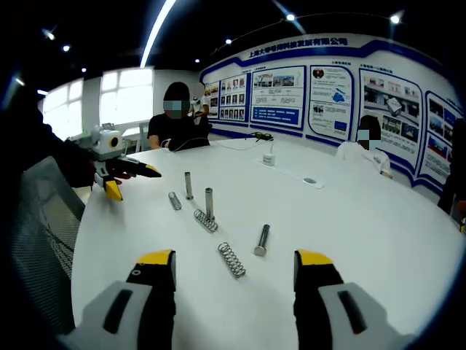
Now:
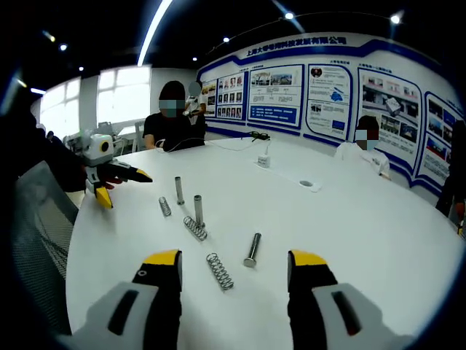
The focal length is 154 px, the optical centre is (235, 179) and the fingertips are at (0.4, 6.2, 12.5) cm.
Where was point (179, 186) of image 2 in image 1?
[188, 181]
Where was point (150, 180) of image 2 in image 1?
[159, 175]
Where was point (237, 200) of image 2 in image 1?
[245, 195]
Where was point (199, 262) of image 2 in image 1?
[210, 251]
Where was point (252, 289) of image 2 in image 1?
[262, 277]
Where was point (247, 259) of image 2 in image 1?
[257, 248]
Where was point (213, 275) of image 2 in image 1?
[225, 264]
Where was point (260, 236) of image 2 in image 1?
[269, 227]
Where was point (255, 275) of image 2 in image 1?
[266, 264]
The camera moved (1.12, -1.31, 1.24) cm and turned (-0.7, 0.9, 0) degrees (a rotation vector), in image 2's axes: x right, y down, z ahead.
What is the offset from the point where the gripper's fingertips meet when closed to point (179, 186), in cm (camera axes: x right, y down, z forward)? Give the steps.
In image 1: (188, 181)
Lens distortion: small
Without the rotation = (188, 181) rotated by (0.7, -0.9, 0) degrees = (185, 179)
Shift in y = 179 - 186 = -7 px, too small to triangulate
Depth by eye ≈ 28.3 cm
Right of the camera ≈ -10.8 cm
Down from the camera ≈ 1.2 cm
From the fingertips = (right, down, depth) - fingertips = (-10.8, 1.2, 28.3) - (0.4, 6.2, 12.5) = (-11.2, -5.0, 15.8) cm
Between the fingers? no
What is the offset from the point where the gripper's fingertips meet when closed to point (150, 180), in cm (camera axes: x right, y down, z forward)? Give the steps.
In image 1: (159, 175)
Lens distortion: too large to triangulate
Depth by eye ≈ 29.9 cm
Right of the camera ≈ -18.6 cm
Down from the camera ≈ 0.1 cm
From the fingertips = (right, down, depth) - fingertips = (-18.6, 0.1, 29.9) - (0.4, 6.2, 12.5) = (-19.0, -6.1, 17.4) cm
Between the fingers? no
